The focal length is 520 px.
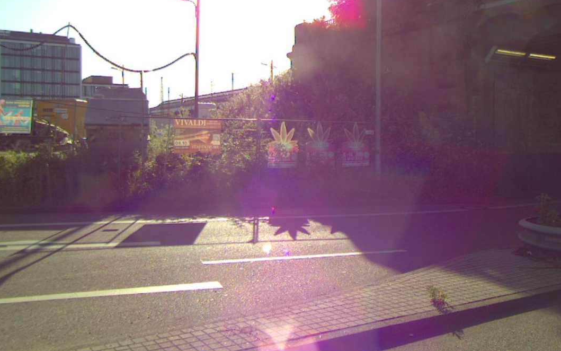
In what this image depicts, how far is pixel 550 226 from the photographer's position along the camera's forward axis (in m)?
7.02

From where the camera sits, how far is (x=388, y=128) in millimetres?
16093

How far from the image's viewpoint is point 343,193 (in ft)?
44.1

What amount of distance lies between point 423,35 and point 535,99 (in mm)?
4260

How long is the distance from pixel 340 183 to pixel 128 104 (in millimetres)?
6529

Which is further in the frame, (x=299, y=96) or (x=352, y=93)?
(x=299, y=96)

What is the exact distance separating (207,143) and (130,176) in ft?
6.60

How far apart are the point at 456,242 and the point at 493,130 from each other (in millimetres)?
9109

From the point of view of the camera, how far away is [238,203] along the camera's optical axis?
1236cm

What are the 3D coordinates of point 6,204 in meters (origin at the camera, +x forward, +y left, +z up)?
(10.82, 5.71, -0.57)

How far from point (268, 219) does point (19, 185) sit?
5863 mm

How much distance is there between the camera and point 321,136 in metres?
14.1

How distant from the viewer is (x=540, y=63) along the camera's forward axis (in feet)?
56.7

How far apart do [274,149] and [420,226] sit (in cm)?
498

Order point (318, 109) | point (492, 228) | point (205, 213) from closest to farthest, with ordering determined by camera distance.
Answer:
point (492, 228), point (205, 213), point (318, 109)

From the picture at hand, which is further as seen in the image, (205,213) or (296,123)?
(296,123)

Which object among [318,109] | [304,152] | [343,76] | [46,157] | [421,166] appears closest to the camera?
[46,157]

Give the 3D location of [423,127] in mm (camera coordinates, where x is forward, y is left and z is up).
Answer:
(15867, -4321, 1406)

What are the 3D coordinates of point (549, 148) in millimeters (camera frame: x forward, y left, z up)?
(18022, -9228, 917)

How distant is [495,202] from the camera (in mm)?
13621

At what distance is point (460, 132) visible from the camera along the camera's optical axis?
15.7 meters

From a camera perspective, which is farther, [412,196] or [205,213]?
[412,196]

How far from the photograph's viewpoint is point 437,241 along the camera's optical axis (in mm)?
8403
